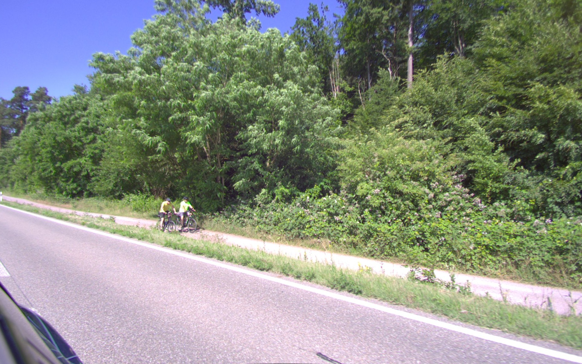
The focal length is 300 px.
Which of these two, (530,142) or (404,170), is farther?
(530,142)

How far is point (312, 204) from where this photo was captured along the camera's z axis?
44.1 ft

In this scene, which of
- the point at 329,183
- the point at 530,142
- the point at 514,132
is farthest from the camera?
the point at 329,183

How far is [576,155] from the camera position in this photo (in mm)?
11570

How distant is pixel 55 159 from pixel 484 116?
40.9 m

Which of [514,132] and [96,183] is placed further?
[96,183]

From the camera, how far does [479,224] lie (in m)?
10.1

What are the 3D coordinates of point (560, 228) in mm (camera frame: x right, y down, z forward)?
(8142, 1370, 8976)

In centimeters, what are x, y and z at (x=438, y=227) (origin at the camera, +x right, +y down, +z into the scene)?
(552, 164, 1100)

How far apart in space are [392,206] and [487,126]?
5.34m

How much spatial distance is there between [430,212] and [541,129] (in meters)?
4.98

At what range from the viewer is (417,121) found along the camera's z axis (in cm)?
1509

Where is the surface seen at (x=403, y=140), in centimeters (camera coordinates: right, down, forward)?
(480, -162, 1241)

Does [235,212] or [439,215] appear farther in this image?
[235,212]

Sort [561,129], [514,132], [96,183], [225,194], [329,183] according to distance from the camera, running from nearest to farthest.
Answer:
[561,129]
[514,132]
[329,183]
[225,194]
[96,183]

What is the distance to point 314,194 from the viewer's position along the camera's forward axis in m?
16.6

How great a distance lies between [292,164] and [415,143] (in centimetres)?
625

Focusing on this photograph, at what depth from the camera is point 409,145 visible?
12152 mm

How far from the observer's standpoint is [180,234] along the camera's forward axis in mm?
14980

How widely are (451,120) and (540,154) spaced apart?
11.8 feet

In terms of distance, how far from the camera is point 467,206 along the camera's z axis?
37.7 ft

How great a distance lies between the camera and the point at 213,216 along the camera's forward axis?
17783mm

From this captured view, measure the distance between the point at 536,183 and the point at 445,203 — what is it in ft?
9.94
